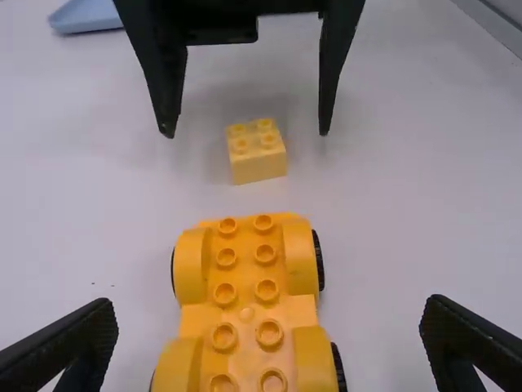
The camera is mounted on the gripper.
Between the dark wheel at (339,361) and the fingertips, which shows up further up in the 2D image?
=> The fingertips.
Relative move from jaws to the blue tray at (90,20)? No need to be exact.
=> Left: 216 millimetres, up: 98 millimetres, forward: 369 millimetres.
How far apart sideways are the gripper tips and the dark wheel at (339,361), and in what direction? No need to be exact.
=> Right: 23 millimetres.
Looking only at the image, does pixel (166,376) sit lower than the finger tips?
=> Yes.
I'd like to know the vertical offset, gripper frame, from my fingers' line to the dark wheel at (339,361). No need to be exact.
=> Down: 20 millimetres.
